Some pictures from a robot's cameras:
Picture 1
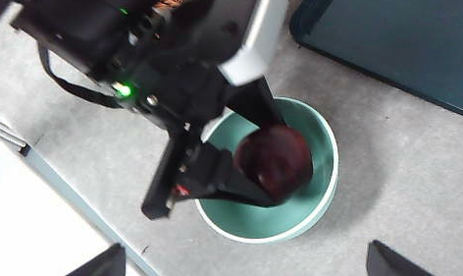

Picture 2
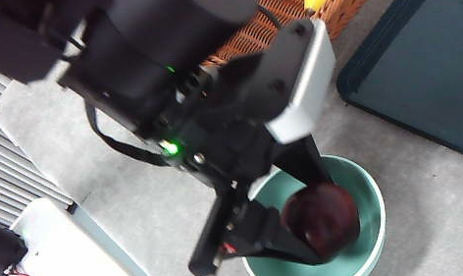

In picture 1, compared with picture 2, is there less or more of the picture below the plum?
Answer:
more
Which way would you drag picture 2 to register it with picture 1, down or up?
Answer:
up
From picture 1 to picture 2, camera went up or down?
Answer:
up
